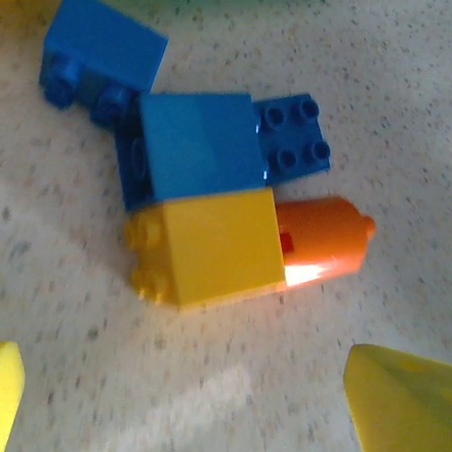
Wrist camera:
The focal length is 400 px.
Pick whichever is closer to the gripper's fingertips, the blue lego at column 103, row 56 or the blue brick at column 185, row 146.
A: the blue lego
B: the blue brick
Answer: B
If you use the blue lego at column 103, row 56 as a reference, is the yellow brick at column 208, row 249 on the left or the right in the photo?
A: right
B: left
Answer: A
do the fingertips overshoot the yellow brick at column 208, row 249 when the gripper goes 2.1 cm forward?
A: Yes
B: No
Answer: B
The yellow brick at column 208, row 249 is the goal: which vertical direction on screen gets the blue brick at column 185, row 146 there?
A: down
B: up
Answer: A
